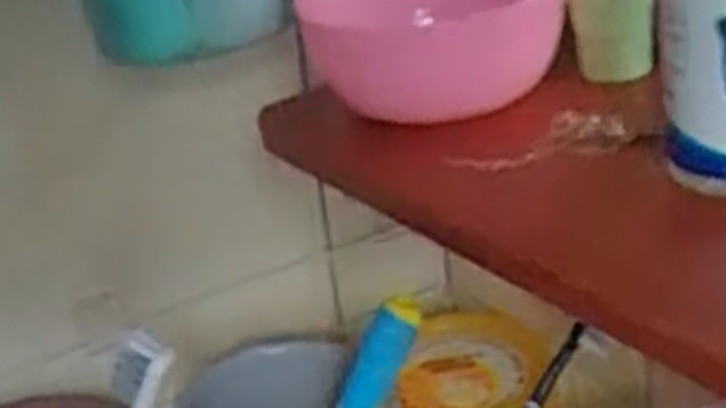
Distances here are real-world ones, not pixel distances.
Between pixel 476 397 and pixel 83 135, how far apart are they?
0.600 ft

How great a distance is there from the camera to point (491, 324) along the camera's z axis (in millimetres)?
501

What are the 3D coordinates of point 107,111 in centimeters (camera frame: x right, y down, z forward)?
(-9.4, -3.4, 44.3)

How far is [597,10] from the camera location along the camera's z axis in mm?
343

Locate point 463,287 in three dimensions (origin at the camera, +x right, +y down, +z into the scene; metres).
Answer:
(0.045, 0.037, 0.531)

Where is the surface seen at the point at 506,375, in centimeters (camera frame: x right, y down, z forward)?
(5.7, 6.8, 46.7)

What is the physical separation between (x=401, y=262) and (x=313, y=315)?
4.8 centimetres

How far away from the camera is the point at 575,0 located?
0.335m

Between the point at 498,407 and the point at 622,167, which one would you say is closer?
the point at 622,167

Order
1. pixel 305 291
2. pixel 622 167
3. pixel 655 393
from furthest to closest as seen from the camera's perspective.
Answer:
pixel 305 291, pixel 655 393, pixel 622 167

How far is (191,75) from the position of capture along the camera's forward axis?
0.404m

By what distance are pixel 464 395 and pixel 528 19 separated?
0.615ft

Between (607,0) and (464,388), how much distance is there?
0.621 ft

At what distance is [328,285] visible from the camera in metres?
0.518

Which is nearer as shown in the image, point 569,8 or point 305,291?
point 569,8

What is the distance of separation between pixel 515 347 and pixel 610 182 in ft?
0.592

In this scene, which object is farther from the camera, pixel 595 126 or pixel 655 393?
pixel 655 393

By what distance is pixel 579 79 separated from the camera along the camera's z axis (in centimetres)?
35.8

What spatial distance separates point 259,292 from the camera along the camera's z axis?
1.680 feet

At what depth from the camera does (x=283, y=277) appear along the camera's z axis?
50.5cm

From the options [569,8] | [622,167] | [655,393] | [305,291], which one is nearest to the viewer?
[622,167]

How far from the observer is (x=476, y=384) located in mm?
472

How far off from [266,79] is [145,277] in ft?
0.307
